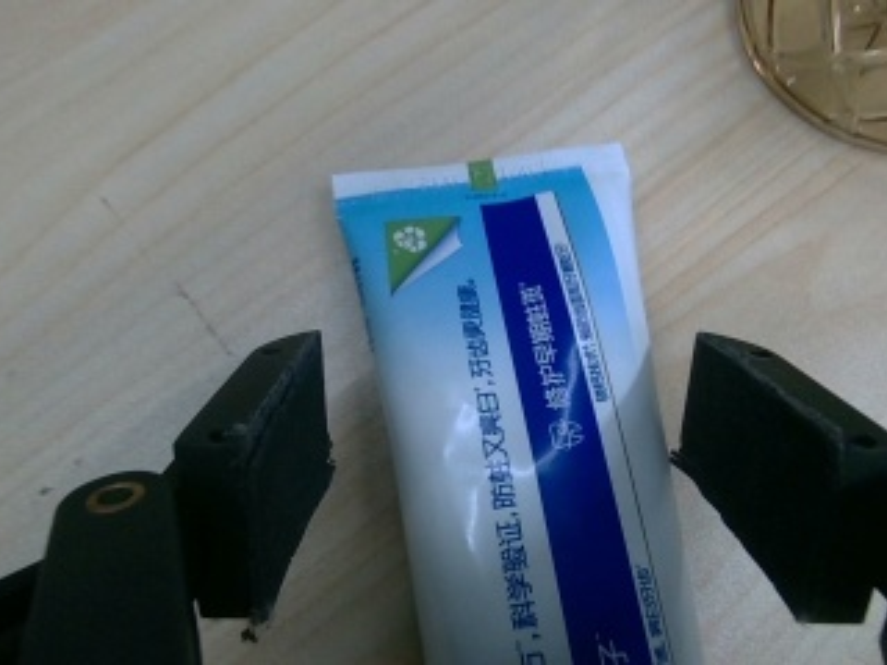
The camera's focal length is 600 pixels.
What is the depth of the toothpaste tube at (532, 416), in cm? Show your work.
Real size ≈ 4.4 cm
Opposite edges: (389, 438), (655, 398)
Apparent size = √((655 − 389)² + (438 − 398)²) = 269 px
Distance from the camera = focal length × real size / apparent size = 600 × 4.4 / 269 = 9.8 cm
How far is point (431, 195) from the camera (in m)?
0.116
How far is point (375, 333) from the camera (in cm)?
10.7
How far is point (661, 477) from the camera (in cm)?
9.5
